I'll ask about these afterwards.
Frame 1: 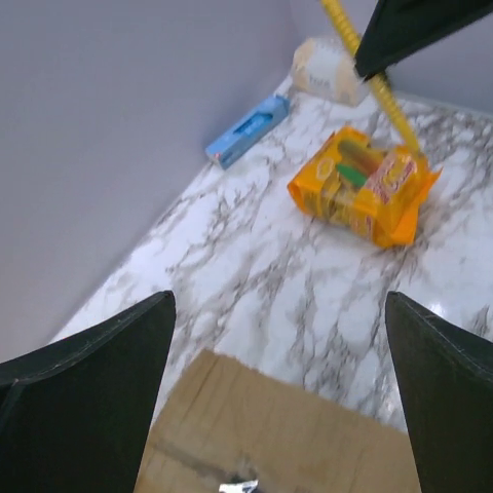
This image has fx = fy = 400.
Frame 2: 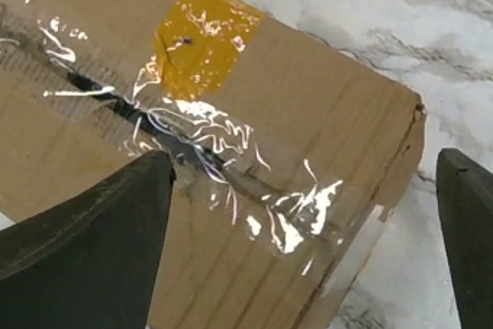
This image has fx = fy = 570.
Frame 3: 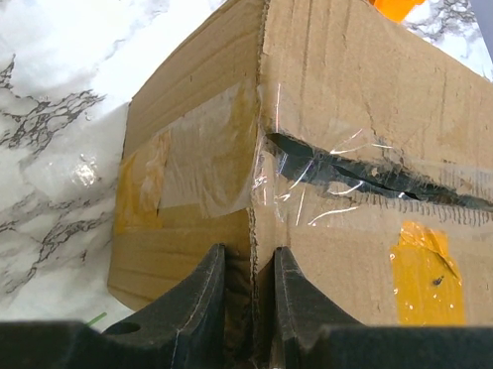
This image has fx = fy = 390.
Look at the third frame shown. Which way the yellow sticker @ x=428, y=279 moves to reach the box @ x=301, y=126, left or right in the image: left.
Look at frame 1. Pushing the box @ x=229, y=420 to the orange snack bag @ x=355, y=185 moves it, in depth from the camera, farther
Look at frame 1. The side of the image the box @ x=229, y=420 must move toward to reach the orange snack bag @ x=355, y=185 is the right.
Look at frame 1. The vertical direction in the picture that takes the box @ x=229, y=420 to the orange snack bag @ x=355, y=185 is up.
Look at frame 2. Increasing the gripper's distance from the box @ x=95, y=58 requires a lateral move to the right.
